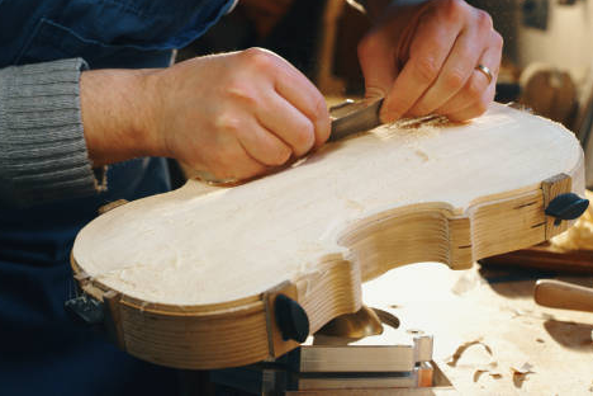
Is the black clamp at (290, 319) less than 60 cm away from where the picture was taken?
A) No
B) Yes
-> B
